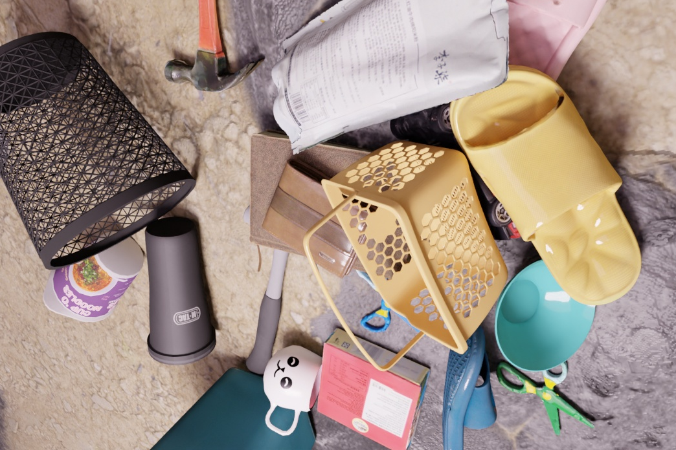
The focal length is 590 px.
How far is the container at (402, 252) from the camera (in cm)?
56.7
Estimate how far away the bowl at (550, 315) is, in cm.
62.3
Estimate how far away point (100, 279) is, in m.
0.90
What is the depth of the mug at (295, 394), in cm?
85.0
